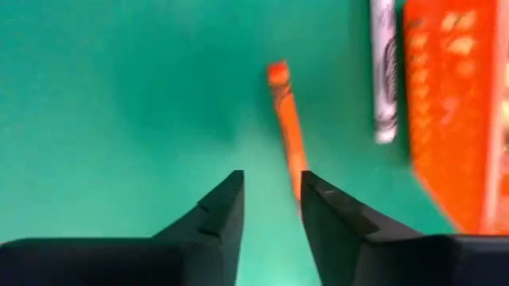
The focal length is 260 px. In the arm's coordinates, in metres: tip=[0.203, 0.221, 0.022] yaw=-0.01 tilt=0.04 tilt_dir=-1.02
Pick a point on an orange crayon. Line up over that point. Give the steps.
Orange crayon: at (286, 119)
Spot straight below the gripper: (272, 158)
Gap right in the image: about 0.006 m
Gap up in the image: about 0.020 m
Image right, in the arm's axes = (cos(yaw), sin(yaw)) = (cos(-0.01), sin(-0.01)) = (1.000, -0.010)
Image up, in the arm's axes = (-sin(yaw), cos(yaw)) = (0.010, 1.000)
Move = gap right * image right + gap up * image up = 0.006 * (1.000, -0.010) + 0.020 * (0.010, 1.000) = (0.006, 0.020) m
New position = tip + move = (0.203, 0.221) + (0.006, 0.020) = (0.209, 0.241) m
Length of the move = sqrt(0.006^2 + 0.020^2) = 0.021 m
Lined up already (within 0.02 m)? 0.021 >= 0.02, so no
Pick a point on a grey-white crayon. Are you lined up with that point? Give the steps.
Grey-white crayon: at (384, 71)
Spot straight below the gripper: (272, 158)
Gap right in the image: about 0.049 m
Gap up in the image: about 0.043 m
Image right, in the arm's axes = (cos(yaw), sin(yaw)) = (cos(-0.01), sin(-0.01)) = (1.000, -0.010)
Image up, in the arm's axes = (-sin(yaw), cos(yaw)) = (0.010, 1.000)
Move = gap right * image right + gap up * image up = 0.049 * (1.000, -0.010) + 0.043 * (0.010, 1.000) = (0.049, 0.043) m
New position = tip + move = (0.203, 0.221) + (0.049, 0.043) = (0.252, 0.264) m
Length of the move = sqrt(0.049^2 + 0.043^2) = 0.065 m
Lined up (within 0.02 m)? 0.065 >= 0.02, so no
